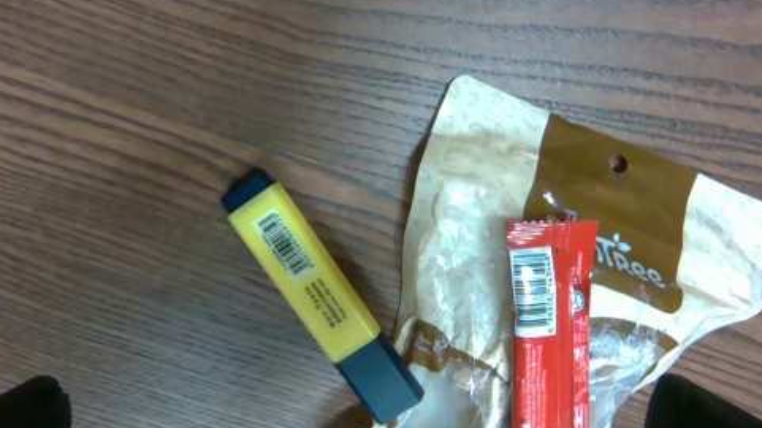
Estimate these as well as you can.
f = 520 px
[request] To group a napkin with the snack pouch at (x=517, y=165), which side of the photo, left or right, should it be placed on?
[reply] right
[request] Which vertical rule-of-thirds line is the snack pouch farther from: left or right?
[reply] left
